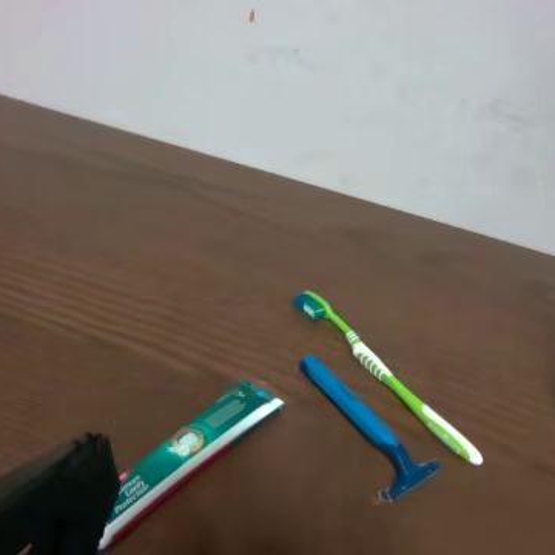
Input: In which direction, leftward or rightward from the camera, would a sideways sweep of the teal toothpaste tube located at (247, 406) bring it into contact with the long blue handle?
Output: Rightward
Input: To drag a cursor across this photo from the teal toothpaste tube to the long blue handle, which way would you move the mouse, left or right?
Output: Right
